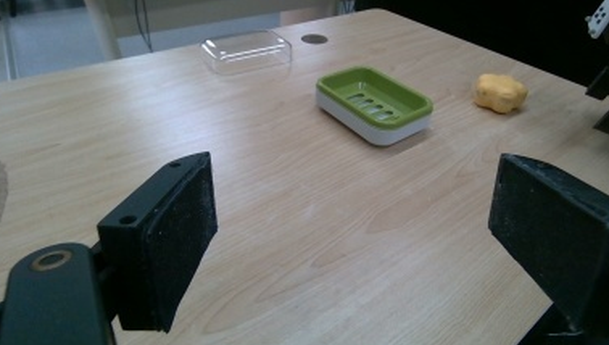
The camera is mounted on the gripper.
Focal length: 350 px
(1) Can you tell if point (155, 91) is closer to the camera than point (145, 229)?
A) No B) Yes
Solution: A
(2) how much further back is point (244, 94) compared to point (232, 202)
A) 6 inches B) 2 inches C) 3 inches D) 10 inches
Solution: A
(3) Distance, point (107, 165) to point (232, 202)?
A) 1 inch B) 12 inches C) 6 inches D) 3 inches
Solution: C
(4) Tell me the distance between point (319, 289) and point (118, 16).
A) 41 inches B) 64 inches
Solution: B
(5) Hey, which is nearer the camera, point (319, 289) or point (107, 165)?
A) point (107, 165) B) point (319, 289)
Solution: B
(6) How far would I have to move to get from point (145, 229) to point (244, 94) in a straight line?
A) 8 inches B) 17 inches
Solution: B
